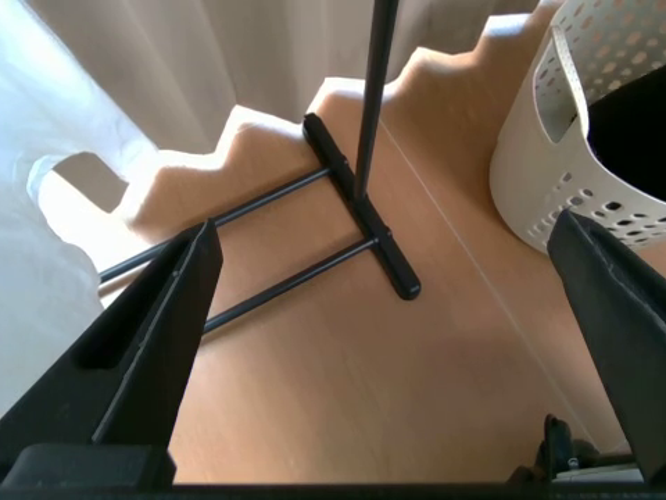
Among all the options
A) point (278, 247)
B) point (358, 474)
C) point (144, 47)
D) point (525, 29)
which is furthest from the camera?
point (525, 29)

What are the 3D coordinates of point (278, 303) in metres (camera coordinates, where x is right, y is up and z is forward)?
(-0.097, -0.096, 0.820)

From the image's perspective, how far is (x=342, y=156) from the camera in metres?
0.881

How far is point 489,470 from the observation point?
2.389ft

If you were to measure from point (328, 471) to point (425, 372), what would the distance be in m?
0.228

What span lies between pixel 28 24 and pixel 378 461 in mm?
713

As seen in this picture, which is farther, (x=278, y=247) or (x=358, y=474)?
(x=278, y=247)

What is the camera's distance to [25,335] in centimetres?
36.2

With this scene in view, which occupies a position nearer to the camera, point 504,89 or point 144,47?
point 144,47

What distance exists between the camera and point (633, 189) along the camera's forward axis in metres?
0.526

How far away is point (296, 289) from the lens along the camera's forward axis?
82.8 centimetres

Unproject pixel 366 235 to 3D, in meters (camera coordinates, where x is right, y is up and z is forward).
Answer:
(0.064, 0.027, 0.846)

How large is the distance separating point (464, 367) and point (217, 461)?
1.451ft

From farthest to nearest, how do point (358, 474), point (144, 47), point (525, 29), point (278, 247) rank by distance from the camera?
point (525, 29) > point (278, 247) > point (358, 474) > point (144, 47)

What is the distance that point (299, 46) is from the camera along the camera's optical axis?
749 mm

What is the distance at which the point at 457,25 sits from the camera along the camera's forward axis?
2.948 ft

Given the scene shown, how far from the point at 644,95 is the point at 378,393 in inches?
23.42

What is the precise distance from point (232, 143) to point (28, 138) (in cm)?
51.7

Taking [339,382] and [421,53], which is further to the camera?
[421,53]

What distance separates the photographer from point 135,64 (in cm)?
60.6

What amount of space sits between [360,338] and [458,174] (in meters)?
0.385

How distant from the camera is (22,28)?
324mm

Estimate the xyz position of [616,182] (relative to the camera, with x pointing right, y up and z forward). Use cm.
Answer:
(34.6, 8.2, 53.1)
